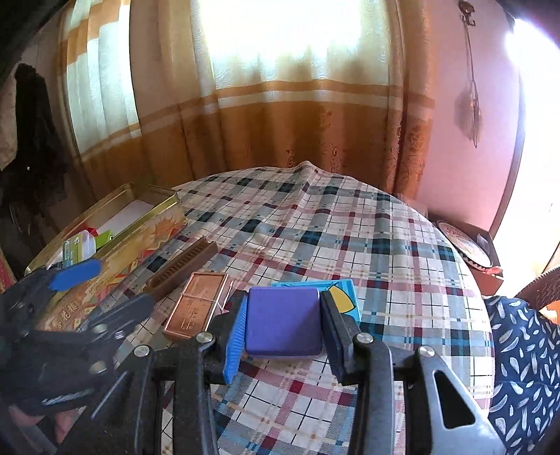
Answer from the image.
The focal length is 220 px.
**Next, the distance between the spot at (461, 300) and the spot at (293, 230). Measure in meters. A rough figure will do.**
approximately 0.21 meters

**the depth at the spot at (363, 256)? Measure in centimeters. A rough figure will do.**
approximately 22 centimeters

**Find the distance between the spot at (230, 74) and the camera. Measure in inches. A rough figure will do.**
approximately 19 inches

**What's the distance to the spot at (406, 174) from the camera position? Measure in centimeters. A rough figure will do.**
approximately 49 centimeters

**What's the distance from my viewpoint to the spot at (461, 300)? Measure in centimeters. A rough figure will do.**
approximately 14 centimeters

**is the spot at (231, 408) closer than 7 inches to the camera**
yes

